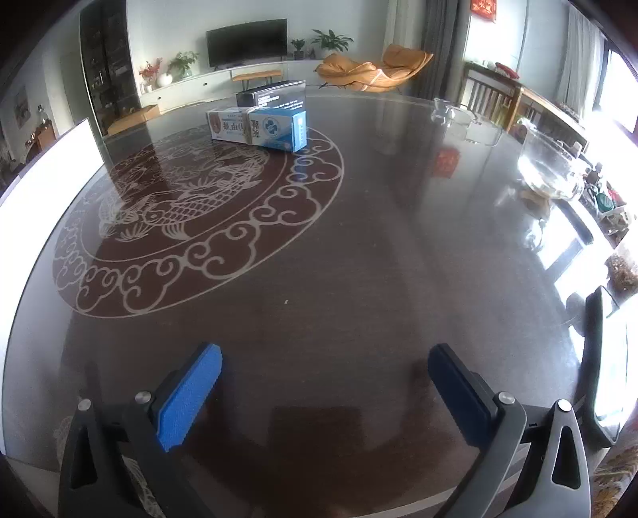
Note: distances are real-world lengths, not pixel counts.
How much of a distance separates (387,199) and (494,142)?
1.169ft

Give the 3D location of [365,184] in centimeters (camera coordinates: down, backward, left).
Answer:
(-8.5, -21.9, -4.0)

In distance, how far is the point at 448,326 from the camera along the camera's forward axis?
138 mm

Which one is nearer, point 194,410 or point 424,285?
point 194,410

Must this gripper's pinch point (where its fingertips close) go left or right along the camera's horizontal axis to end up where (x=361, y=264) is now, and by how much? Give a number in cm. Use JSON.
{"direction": "right", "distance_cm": 2.5}

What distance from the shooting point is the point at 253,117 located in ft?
0.759

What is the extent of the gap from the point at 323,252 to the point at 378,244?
1.60 inches

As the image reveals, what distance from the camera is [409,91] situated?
198.4 cm

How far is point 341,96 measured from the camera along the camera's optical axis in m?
0.417

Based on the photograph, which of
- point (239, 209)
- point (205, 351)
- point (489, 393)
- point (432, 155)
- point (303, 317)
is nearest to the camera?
point (489, 393)

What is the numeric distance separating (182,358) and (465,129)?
0.535 m

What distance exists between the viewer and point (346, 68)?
5.107 feet

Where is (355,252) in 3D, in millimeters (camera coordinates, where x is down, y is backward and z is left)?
(-15, -170, -23)

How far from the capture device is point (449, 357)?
0.093 m

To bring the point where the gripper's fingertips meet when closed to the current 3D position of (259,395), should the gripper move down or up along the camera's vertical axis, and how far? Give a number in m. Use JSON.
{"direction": "down", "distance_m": 0.026}

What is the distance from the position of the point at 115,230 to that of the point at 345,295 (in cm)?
23.5

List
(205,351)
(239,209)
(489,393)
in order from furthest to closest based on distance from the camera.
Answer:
(239,209)
(205,351)
(489,393)

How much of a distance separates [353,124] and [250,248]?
0.268m

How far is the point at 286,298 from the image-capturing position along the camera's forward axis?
0.148 meters

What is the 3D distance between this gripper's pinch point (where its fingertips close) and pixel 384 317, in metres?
0.040

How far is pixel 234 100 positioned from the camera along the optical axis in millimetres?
398

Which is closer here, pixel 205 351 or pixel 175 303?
pixel 205 351

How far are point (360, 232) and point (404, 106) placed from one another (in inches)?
16.03

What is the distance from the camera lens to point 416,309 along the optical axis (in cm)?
14.5

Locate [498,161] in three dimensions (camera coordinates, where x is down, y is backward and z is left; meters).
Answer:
(-0.179, -0.285, -0.279)

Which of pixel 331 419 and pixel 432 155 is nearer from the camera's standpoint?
pixel 331 419

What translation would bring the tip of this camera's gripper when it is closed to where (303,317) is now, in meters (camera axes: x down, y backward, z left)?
(-0.012, -0.012, 0.012)
